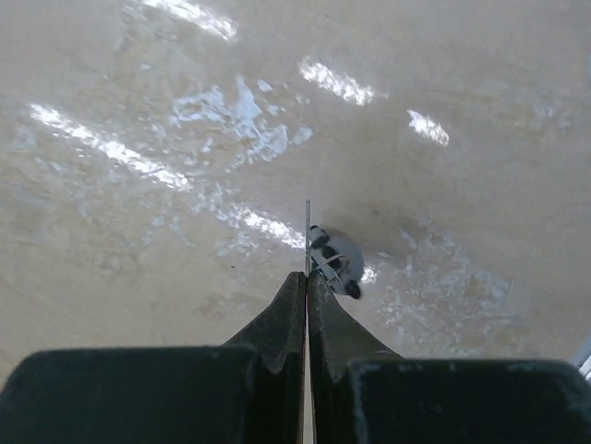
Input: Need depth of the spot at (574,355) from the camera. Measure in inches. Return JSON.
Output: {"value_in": 8.5}
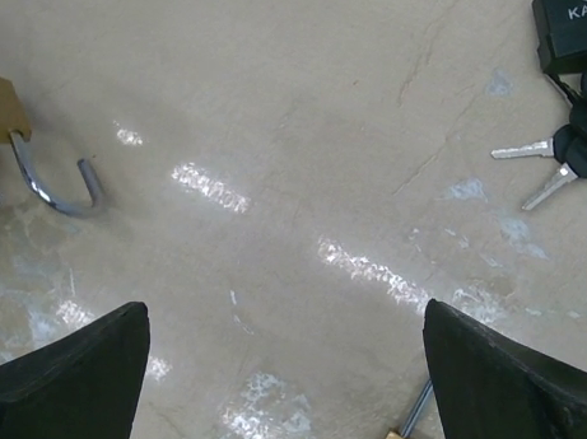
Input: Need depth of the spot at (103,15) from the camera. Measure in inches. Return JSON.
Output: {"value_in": 14.4}
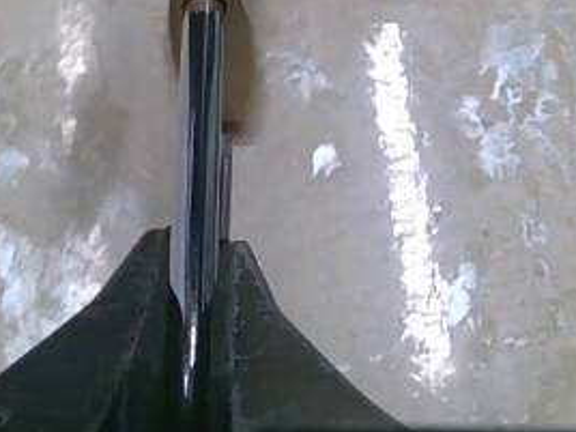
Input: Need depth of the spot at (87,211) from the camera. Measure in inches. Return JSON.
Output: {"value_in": 10.2}
